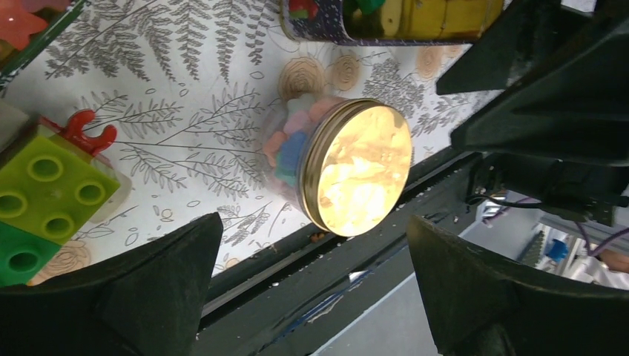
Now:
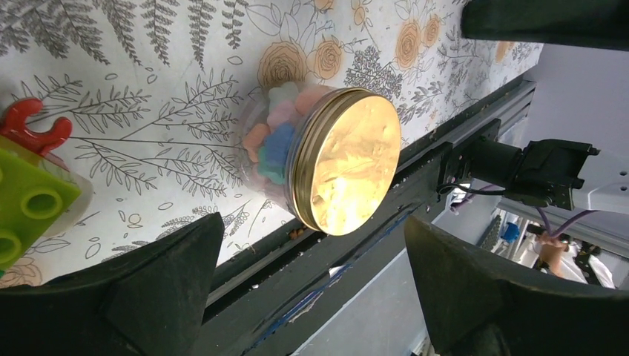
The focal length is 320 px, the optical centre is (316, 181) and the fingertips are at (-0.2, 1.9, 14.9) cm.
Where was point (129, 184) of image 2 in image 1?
[163, 183]
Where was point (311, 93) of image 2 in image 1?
[324, 103]
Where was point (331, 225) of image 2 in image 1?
[340, 226]
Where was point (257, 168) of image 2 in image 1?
[274, 172]
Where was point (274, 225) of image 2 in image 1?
[294, 227]
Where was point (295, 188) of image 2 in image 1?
[305, 190]
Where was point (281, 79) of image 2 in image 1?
[300, 91]
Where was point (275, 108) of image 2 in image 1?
[291, 117]
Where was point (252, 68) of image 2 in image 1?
[273, 82]
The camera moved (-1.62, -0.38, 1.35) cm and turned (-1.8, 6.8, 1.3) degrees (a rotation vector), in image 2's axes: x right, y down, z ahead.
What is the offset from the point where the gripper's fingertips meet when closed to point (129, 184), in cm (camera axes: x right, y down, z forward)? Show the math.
Same point in image 1: (163, 183)
Lens distortion: small
Without the rotation = (163, 183) rotated by (1.8, -6.8, -1.3) degrees = (113, 177)
Parallax in x = 113 − 129 = -16 px
Pixels from centre = 113 − 316 = -203 px
Depth = (focal length × move right − pixels from centre × move ahead) / parallax = (320 × (-1.62) − (-203) × 1.35) / (-16) = (-518.4 − (-274.05)) / (-16) = -244.35 / (-16) = 15.3 cm
Right of the camera = (x − centre x) × depth / focal length = (129 − 316) × 15.3 / 320 = -8.9 cm
Down from the camera = (y − centre y) × depth / focal length = (184 − 181) × 15.3 / 320 = 0.1 cm
Offset = (right, down, depth) − fingertips = (-8.9, 0.1, 15.3) − (-0.2, 1.9, 14.9) = (-8.7, -1.8, 0.4) cm
Between the fingers? no
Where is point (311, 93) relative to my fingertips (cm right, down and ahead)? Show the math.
Same point in image 1: (324, 103)
Lens distortion: small
Without the rotation = (324, 103) rotated by (1.8, -6.8, -1.3) degrees = (284, 92)
Parallax in x = 284 − 311 = -27 px
Pixels from centre = 284 − 316 = -32 px
Depth = (focal length × move right − pixels from centre × move ahead) / parallax = (320 × (-1.62) − (-32) × 1.35) / (-27) = (-518.4 − (-43.2)) / (-27) = -475.2 / (-27) = 17.6 cm
Right of the camera = (x − centre x) × depth / focal length = (311 − 316) × 17.6 / 320 = -0.3 cm
Down from the camera = (y − centre y) × depth / focal length = (93 − 181) × 17.6 / 320 = -4.8 cm
Offset = (right, down, depth) − fingertips = (-0.3, -4.8, 17.6) − (-0.2, 1.9, 14.9) = (-0.1, -6.7, 2.7) cm
Between the fingers? no
